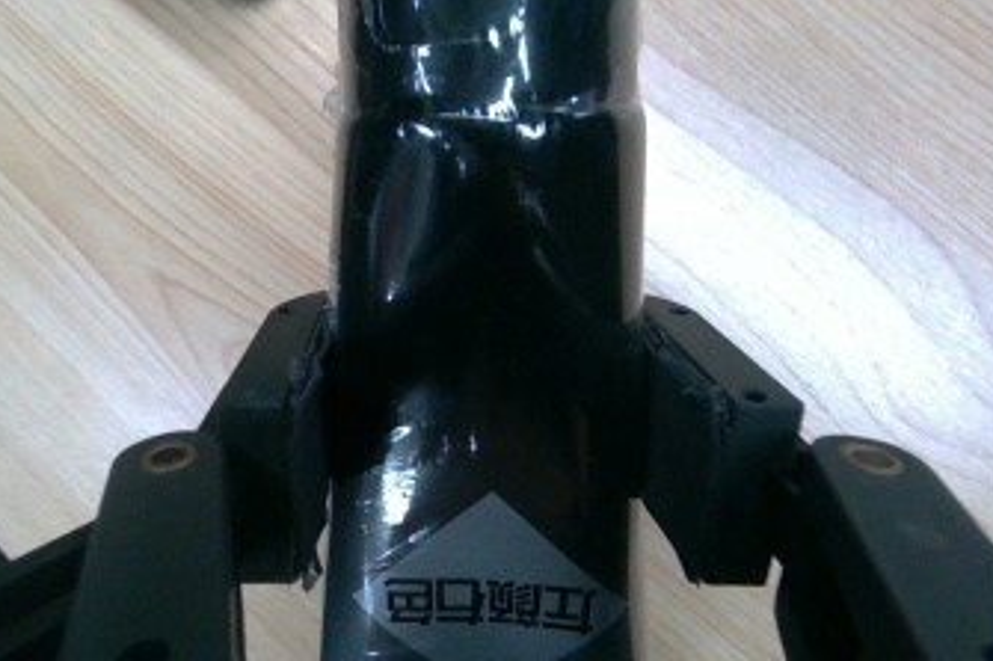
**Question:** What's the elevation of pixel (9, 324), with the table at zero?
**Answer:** 0.0 cm

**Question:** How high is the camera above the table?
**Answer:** 16.9 cm

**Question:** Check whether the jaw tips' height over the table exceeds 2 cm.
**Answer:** yes

